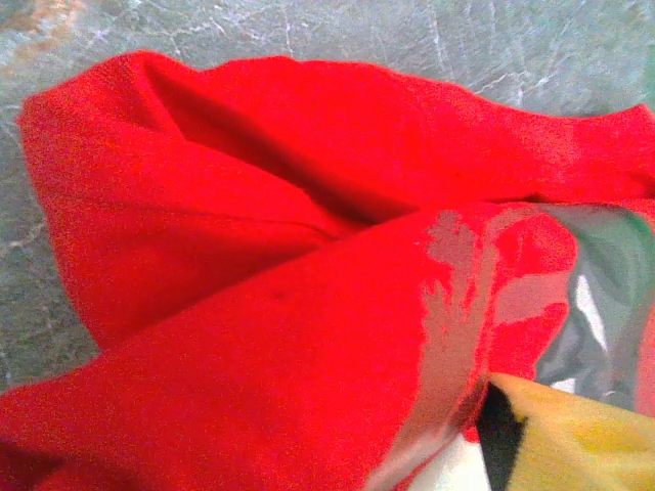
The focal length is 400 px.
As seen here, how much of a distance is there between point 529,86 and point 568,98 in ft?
0.076

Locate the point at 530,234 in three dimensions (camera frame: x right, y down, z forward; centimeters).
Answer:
(5.2, -0.3, 10.1)

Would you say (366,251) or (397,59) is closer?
(366,251)

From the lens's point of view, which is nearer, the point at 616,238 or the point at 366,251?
the point at 366,251

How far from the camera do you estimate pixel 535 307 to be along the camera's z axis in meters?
0.099

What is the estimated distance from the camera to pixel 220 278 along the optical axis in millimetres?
83

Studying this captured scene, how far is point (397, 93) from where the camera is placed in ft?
0.329

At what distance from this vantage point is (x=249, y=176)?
82 mm

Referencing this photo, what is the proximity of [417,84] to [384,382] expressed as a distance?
0.077 metres

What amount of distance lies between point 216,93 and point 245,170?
0.016 m

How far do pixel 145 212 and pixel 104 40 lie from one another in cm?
3.3

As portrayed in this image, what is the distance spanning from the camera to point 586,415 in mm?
70

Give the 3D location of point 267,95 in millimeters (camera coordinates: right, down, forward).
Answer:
(-12, -33, 86)

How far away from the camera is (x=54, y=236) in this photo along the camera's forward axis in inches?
2.91

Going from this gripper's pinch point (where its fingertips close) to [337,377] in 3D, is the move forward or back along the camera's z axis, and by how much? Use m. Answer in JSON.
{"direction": "back", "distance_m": 0.031}

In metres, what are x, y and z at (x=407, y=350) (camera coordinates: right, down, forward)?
(0.015, 0.018, 0.070)

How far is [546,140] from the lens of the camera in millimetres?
131

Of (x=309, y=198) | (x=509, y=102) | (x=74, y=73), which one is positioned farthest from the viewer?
(x=509, y=102)

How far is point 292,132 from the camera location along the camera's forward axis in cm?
8.8

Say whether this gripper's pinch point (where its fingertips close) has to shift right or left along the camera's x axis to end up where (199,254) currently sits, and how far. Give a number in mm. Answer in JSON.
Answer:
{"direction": "left", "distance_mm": 26}

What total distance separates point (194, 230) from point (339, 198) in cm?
3.5

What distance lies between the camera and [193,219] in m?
0.077

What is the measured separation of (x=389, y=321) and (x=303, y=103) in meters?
0.052

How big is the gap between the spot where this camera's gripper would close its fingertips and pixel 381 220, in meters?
0.044

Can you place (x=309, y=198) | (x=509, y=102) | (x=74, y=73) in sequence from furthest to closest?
1. (x=509, y=102)
2. (x=309, y=198)
3. (x=74, y=73)

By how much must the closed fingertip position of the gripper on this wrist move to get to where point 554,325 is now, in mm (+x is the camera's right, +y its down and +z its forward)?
(59, -14, 10)

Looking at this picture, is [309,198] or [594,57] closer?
[309,198]
